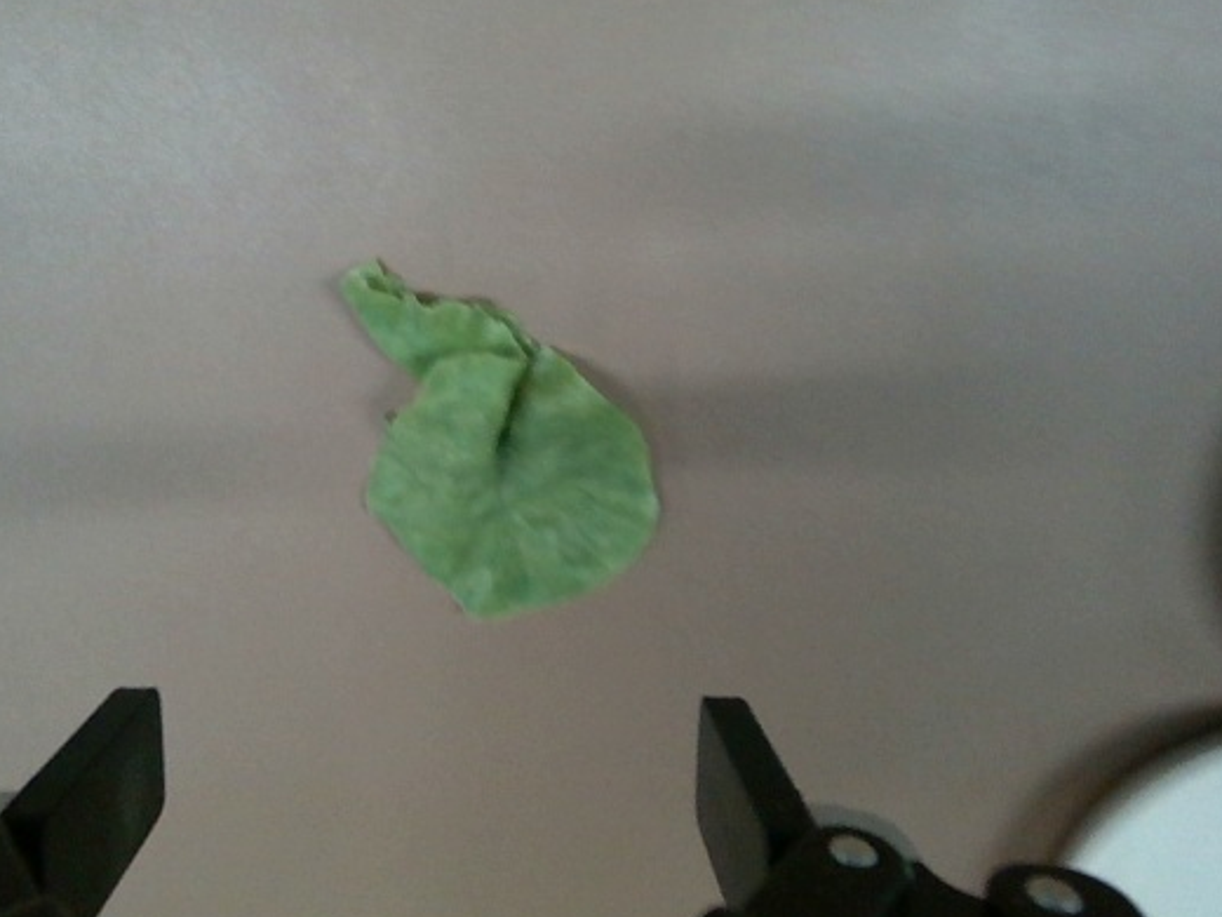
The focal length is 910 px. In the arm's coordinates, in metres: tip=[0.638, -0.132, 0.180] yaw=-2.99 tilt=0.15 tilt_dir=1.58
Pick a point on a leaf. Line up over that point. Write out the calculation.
Leaf: pixel (511, 478)
Spot straight below the gripper: (469, 462)
Offset right in the picture ≈ 0.015 m
Offset up in the picture ≈ -0.010 m
Picture right, in the arm's axes = (cos(yaw), sin(yaw)) = (cos(-2.99), sin(-2.99)) = (-0.989, -0.151)
Picture up, in the arm's axes = (-sin(yaw), cos(yaw)) = (0.151, -0.989)
Move = offset right * picture right + offset up * picture up = 0.015 * (-0.989, -0.151) + (-0.010) * (0.151, -0.989) = (-0.016, 0.008) m
Target = tip + move = (0.638, -0.132) + (-0.016, 0.008) = (0.622, -0.124) m
Length of the move = sqrt((-0.016)^2 + 0.008^2) = 0.018 m
Lined up to begin with (within 0.02 m)? 0.018 < 0.02, so yes
